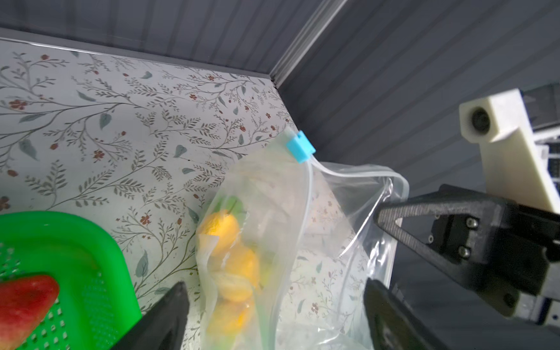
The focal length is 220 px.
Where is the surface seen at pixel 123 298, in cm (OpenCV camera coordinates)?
(-14.2, 10.4, 19.5)

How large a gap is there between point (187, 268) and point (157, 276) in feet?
0.130

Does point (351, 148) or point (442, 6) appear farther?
point (351, 148)

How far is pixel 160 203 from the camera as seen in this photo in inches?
13.32

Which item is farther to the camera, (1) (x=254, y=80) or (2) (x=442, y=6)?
(1) (x=254, y=80)

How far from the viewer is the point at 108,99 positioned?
1.170 feet

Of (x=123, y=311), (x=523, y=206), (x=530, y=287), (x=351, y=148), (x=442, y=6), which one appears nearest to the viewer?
(x=530, y=287)

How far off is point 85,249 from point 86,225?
0.069 ft

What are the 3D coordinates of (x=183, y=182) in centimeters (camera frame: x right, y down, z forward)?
(-16.9, 1.1, 37.7)

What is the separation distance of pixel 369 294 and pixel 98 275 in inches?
9.49

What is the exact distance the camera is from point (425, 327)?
0.069 m

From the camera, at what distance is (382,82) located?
561 mm

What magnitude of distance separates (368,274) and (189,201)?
11.59 inches

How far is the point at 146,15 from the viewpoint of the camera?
1.337 ft

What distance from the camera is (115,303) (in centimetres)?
19.4

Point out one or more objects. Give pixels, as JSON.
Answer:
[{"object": "bag", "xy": [301, 243]}]

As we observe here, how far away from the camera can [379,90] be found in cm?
56.9

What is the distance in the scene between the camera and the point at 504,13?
15.96 inches
